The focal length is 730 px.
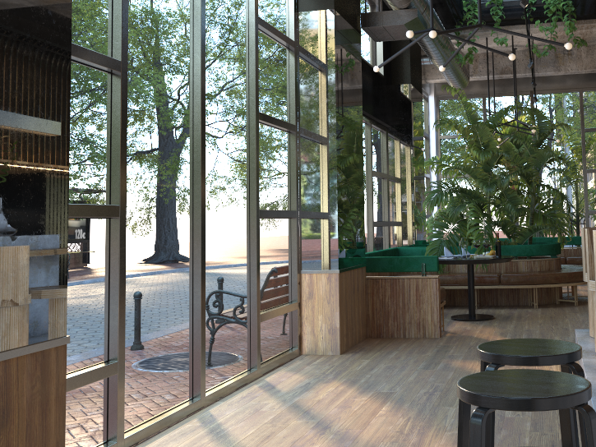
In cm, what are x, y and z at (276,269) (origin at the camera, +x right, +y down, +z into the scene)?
(-18, 41, 663)

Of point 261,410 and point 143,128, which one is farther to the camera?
point 261,410

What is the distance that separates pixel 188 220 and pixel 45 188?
2.07 m

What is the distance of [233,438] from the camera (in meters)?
4.40

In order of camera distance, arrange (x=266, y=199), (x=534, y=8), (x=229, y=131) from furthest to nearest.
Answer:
(x=534, y=8)
(x=266, y=199)
(x=229, y=131)

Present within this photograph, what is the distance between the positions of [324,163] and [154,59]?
8.48 feet

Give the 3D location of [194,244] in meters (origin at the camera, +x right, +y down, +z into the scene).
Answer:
(-0.69, 0.14, 5.16)

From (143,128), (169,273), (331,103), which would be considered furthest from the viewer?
(331,103)

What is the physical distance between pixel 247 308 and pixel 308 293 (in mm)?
1104

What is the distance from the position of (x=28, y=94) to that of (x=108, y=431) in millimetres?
2070

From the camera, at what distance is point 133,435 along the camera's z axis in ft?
14.4

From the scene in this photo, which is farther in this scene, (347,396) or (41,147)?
(347,396)

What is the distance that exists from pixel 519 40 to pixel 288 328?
26.8 feet

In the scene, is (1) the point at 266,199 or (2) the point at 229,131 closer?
(2) the point at 229,131

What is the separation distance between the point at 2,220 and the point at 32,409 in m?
0.73

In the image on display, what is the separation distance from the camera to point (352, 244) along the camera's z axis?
7375 millimetres

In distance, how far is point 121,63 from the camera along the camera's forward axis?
13.9ft

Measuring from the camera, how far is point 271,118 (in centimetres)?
639

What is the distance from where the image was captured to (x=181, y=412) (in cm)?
489

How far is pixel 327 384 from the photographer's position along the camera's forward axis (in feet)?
18.6

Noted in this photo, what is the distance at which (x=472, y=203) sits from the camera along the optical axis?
10330 millimetres

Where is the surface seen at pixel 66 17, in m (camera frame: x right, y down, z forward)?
(-0.97, -0.87, 3.16)

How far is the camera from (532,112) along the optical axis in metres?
10.7
